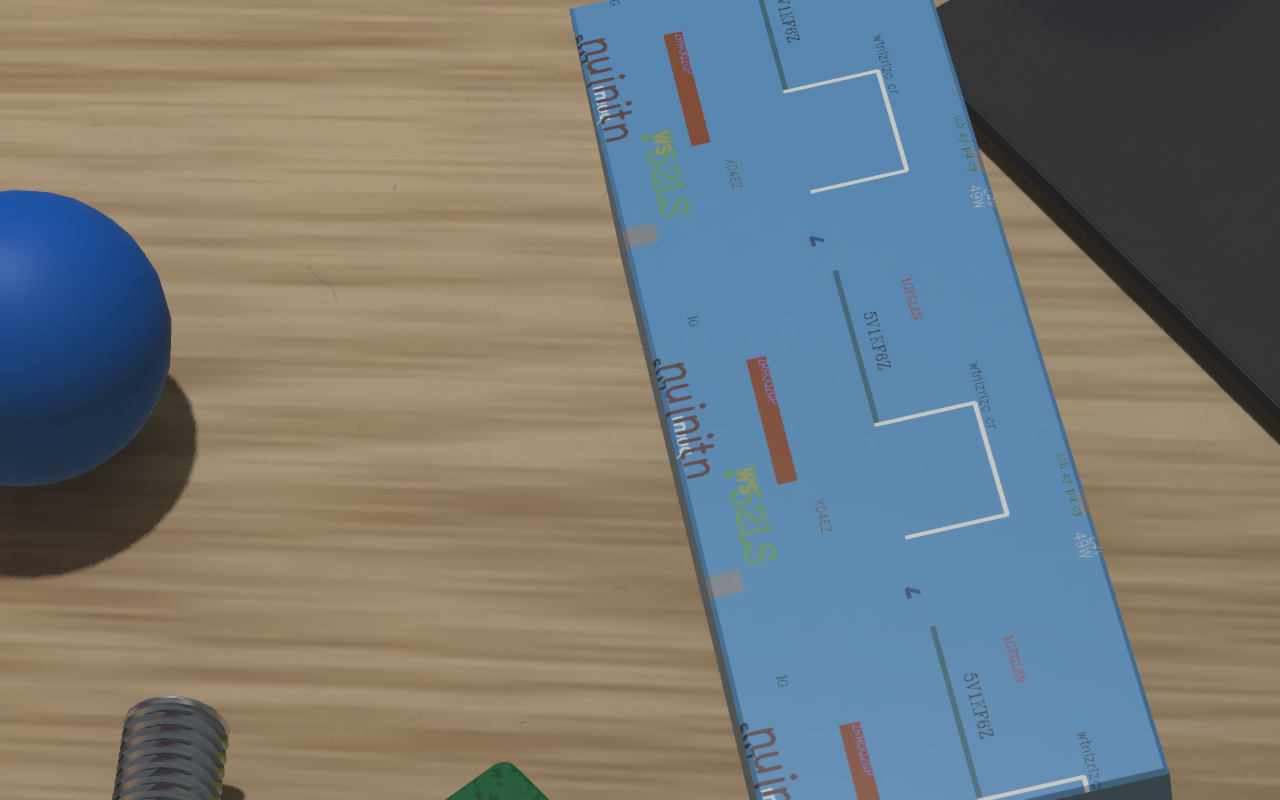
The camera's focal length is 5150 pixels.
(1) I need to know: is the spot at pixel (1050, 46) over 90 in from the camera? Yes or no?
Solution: No
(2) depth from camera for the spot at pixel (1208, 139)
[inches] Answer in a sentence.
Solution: In camera coordinates, the spot at pixel (1208, 139) has a depth of 39.5 in.
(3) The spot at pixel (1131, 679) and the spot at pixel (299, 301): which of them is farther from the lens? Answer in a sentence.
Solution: Of the spot at pixel (1131, 679) and the spot at pixel (299, 301), the more distant from the viewpoint is the spot at pixel (299, 301).
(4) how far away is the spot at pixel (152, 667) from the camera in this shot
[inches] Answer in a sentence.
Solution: In this image, the depth of the spot at pixel (152, 667) is roughly 38.1 in.
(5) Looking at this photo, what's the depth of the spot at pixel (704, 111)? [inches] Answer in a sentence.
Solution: The distance between the lens and the spot at pixel (704, 111) is 36.9 in.
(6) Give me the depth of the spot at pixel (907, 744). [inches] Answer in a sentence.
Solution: The distance between the lens and the spot at pixel (907, 744) is 33.1 in.
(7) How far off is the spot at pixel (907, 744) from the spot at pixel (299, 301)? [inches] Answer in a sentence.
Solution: The segment joining the spot at pixel (299, 301) and the spot at pixel (907, 744) has a length of 8.8 in.
